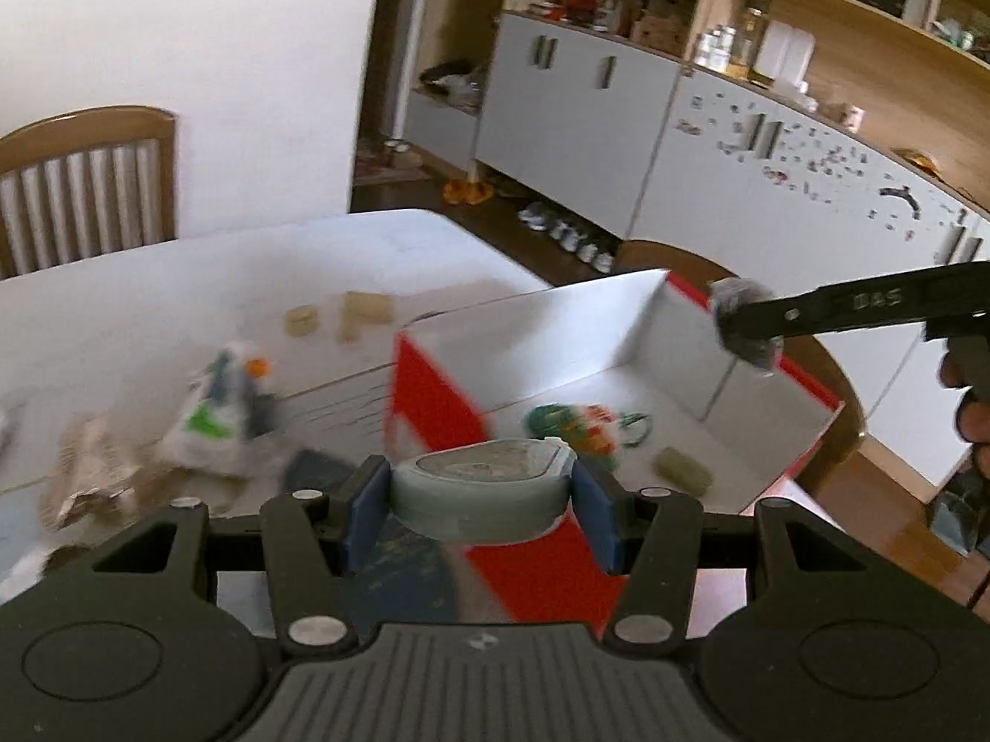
**Suppose the white-green packet located at (219, 410) is moved to where the tan block located at (683, 469) now sits. Which way does it go in the image, right or left?
A) left
B) right**
B)

**With image x growing to the right, if the target is the white-green packet located at (219, 410) and the gripper is at the tan block located at (683, 469), is the error (target x minus gripper x) negative or positive?
A) positive
B) negative**
B)

